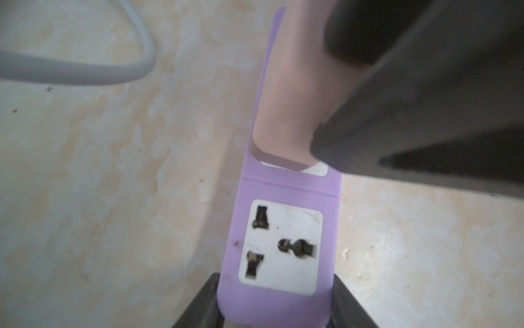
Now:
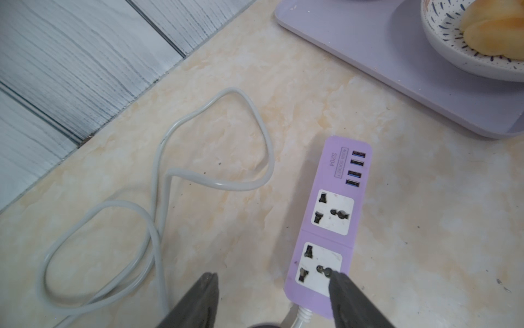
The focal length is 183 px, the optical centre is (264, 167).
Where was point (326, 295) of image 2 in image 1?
[302, 293]
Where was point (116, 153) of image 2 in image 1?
out of view
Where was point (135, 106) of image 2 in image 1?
out of view
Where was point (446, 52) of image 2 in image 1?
out of view
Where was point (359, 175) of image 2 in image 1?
moved
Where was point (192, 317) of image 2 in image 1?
on the gripper
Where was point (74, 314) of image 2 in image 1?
out of view
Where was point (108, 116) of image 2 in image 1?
out of view
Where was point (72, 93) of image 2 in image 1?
out of view
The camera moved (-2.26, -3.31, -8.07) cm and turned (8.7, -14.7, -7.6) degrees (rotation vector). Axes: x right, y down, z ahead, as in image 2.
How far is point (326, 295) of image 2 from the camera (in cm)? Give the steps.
Match in image 1: (302, 293)
Lens distortion: small, but non-square pixels can throw off triangulation
Depth by eye ~ 13.9 cm
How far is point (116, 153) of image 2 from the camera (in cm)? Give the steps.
Match in image 1: out of view, so can't triangulate
Depth by eye ~ 26.7 cm
